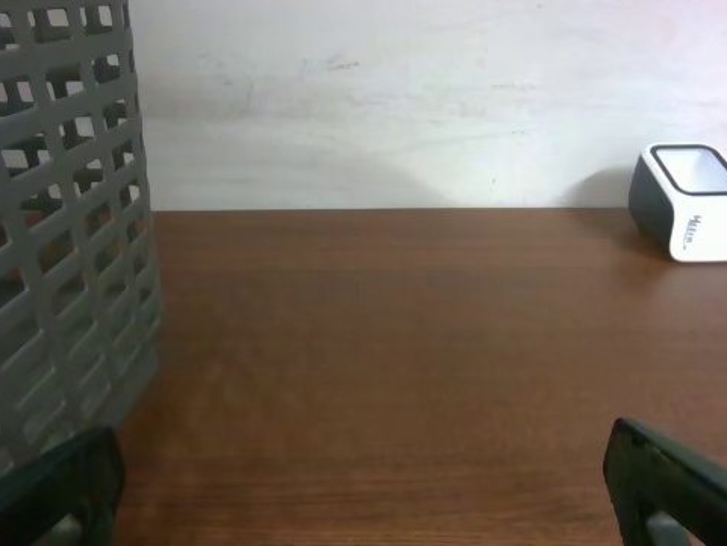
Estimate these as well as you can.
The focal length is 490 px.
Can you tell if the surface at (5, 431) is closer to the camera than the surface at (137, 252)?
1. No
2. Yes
2.
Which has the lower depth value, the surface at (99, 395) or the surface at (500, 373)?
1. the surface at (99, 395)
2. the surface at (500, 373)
1.
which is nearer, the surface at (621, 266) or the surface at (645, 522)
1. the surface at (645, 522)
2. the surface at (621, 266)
1.
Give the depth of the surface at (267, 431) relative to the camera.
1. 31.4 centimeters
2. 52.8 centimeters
1.
